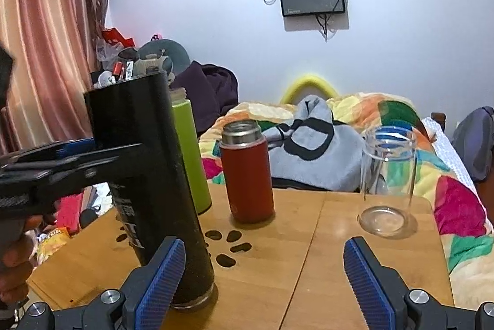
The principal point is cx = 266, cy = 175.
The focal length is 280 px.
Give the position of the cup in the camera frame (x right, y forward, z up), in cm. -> (-7.2, 17.2, -1.1)
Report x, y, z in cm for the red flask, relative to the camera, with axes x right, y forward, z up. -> (-1.7, 32.9, -0.1)
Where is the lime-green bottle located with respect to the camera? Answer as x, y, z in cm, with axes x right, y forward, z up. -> (-9.5, 36.2, 2.6)
